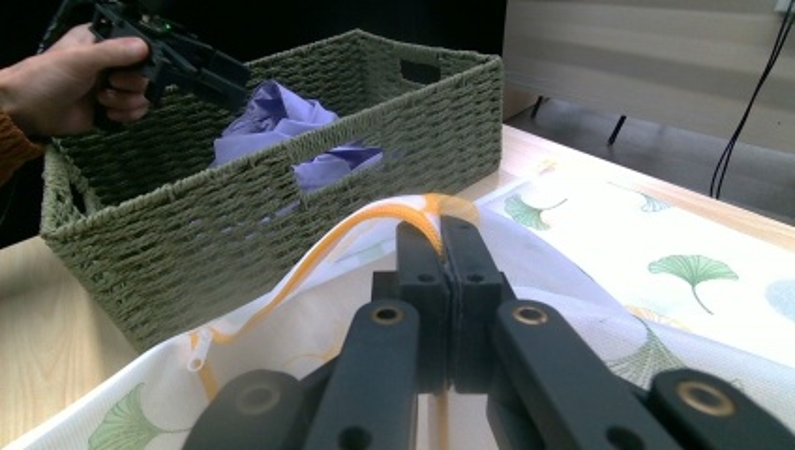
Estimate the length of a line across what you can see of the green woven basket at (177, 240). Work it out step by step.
True size ≈ 37.0 cm
Edge pixels: (67, 262), (498, 61)
Size in pixels = √((498 − 67)² + (262 − 61)²) = 476 px
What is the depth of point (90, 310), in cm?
35.6
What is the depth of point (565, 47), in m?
1.392
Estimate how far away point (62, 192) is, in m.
0.288
